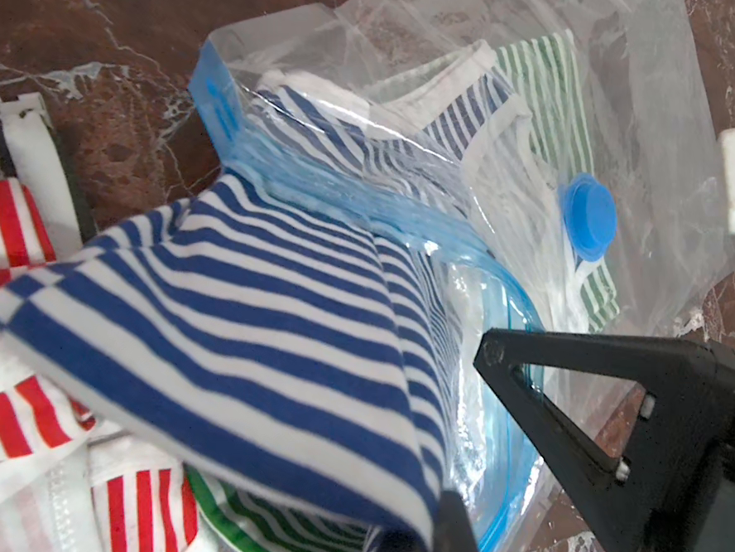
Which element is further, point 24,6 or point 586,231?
point 586,231

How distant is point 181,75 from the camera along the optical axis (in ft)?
0.771

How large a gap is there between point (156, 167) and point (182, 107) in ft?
0.086

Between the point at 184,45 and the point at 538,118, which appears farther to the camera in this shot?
the point at 538,118

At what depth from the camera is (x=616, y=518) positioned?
0.180 meters

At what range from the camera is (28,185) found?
19.4 centimetres

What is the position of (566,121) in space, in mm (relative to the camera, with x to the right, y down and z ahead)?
(133, -96, 349)

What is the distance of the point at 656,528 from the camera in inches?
6.61

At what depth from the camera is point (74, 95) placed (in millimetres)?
217

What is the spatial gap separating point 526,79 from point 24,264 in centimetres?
27.3

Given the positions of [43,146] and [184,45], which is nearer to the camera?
[43,146]

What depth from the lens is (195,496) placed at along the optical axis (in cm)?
22.3

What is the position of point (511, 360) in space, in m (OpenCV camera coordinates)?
(0.055, 0.029, 0.209)

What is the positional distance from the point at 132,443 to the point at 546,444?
0.145m

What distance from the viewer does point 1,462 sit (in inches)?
6.47

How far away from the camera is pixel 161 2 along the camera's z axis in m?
0.229

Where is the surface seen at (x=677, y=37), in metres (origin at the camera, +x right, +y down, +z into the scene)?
(0.265, -0.190, 0.431)

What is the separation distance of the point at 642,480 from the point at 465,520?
11.3 cm

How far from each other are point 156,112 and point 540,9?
0.822 feet

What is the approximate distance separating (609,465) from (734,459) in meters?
0.055

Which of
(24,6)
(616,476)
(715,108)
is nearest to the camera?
(616,476)

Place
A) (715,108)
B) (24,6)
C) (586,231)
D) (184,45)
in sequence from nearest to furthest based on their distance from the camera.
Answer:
(24,6)
(184,45)
(586,231)
(715,108)

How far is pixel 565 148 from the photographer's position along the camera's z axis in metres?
0.346
